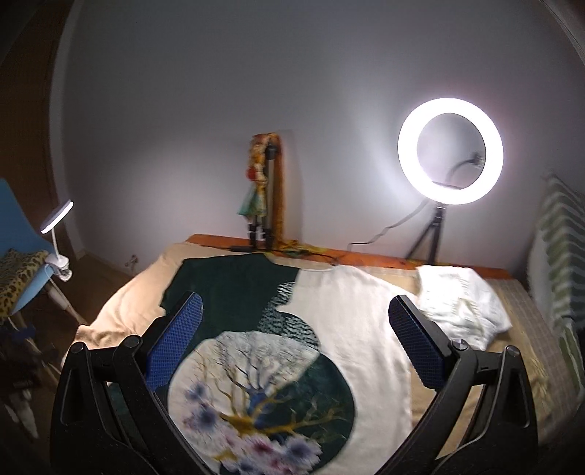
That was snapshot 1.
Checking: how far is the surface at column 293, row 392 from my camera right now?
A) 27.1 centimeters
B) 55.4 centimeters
A

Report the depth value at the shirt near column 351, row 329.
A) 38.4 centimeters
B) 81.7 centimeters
A

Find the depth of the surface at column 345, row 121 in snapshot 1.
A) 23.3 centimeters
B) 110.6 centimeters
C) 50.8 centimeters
C

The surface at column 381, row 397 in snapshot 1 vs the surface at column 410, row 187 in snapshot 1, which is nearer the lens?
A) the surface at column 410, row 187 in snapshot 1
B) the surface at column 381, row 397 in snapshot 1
B

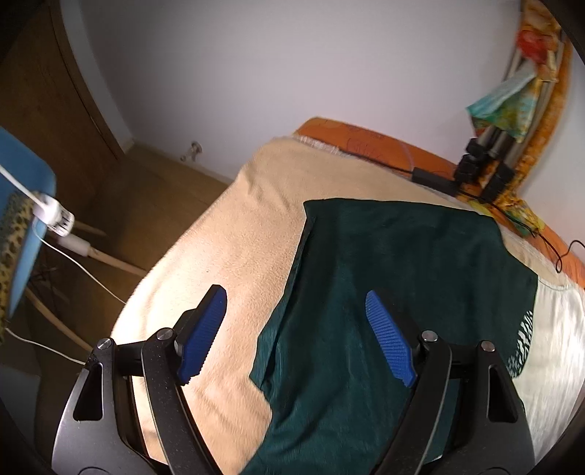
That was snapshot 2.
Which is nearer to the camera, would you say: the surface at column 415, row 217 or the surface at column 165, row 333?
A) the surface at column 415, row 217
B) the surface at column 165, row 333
B

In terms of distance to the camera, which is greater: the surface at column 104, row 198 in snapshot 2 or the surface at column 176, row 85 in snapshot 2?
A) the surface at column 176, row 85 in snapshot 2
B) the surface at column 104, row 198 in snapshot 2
B

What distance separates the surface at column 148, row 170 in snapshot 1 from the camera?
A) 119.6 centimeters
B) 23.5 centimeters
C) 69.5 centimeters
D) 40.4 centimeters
C

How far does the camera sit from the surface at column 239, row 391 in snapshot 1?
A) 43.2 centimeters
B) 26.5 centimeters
B

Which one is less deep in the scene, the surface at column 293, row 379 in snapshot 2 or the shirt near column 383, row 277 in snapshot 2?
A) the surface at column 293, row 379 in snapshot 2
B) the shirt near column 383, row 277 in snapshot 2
A

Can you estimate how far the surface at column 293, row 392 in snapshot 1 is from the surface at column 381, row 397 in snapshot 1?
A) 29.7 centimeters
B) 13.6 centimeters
B

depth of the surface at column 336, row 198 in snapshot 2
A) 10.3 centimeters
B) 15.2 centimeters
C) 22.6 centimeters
C

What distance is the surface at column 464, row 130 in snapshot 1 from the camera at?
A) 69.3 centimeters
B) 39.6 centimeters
B

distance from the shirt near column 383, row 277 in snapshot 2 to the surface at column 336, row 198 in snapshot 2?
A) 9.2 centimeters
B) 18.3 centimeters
A

